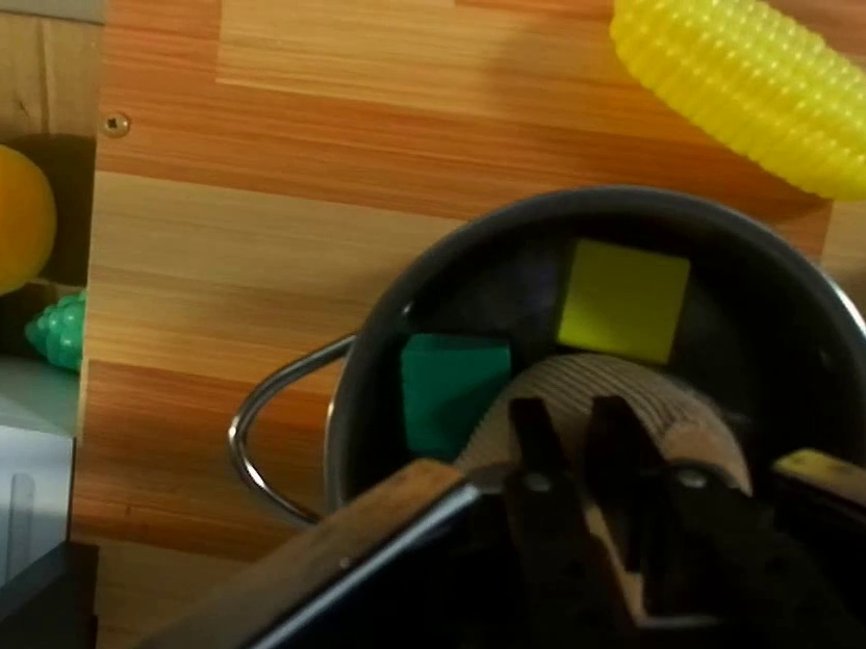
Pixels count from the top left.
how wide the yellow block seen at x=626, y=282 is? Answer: 0.029 metres.
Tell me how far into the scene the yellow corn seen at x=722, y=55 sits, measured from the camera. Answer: 0.192 metres.
